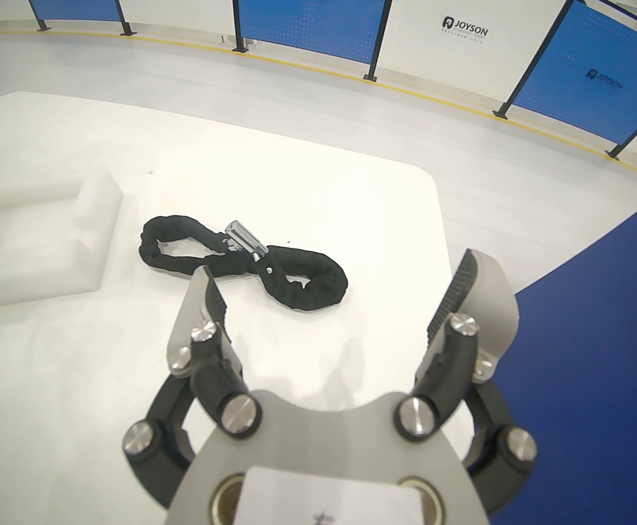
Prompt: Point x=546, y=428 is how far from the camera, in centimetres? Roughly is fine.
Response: 30 cm

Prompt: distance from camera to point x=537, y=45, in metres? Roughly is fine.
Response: 1.71 m

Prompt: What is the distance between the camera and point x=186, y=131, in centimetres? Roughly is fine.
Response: 44 cm

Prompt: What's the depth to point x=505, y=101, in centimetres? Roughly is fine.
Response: 212 cm

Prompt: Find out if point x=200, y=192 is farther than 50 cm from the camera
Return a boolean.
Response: false

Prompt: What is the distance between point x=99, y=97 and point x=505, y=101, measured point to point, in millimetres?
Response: 3513 mm

